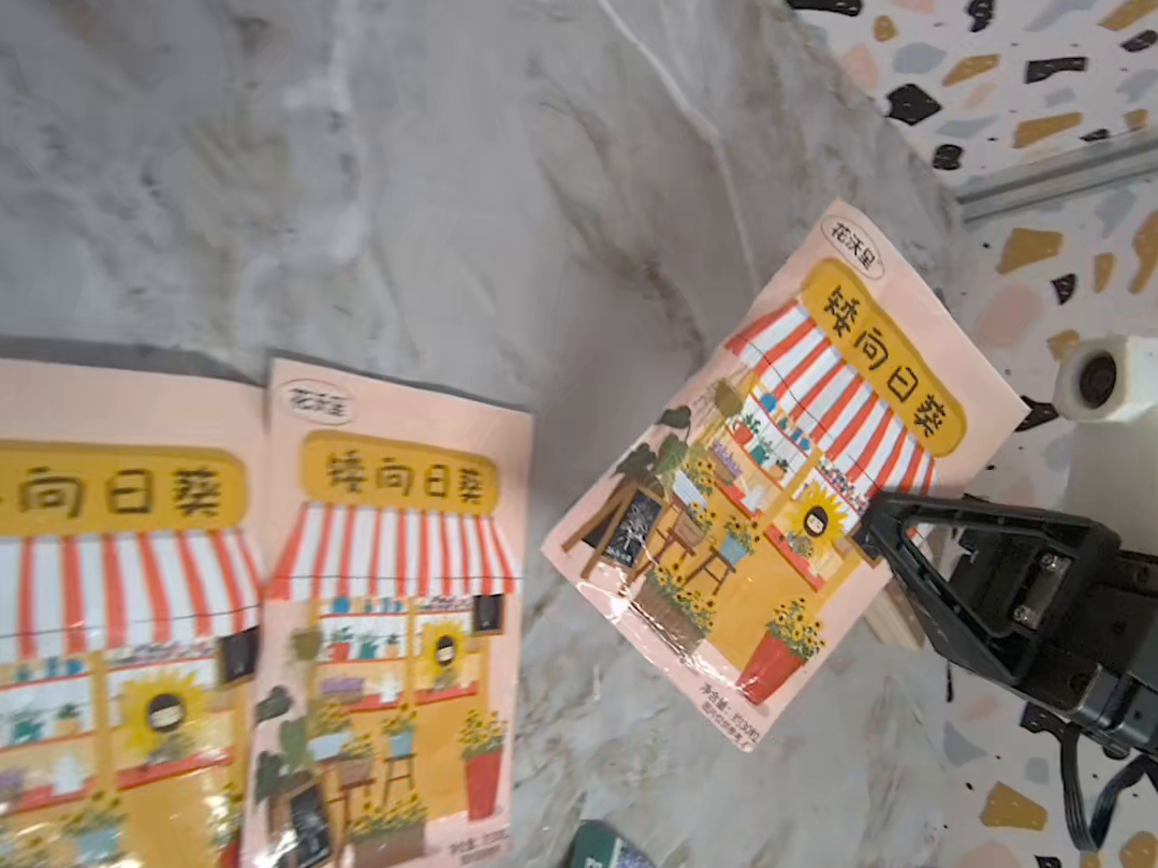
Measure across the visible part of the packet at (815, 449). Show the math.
True span ≈ 16.6 cm
Opposite edges: (642, 651), (941, 303)
Span in pixels = √((941 − 642)² + (651 − 303)²) = 459 px
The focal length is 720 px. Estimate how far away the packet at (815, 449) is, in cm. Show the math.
Depth = focal length × true span ÷ span in pixels = 720 × 16.6 ÷ 459 = 26.0 cm
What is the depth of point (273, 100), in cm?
23.6
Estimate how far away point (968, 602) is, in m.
0.28
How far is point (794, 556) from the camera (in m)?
0.26
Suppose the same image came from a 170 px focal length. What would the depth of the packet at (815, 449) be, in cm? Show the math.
Depth = focal length × true span ÷ span in pixels = 170 × 16.6 ÷ 459 = 6.1 cm
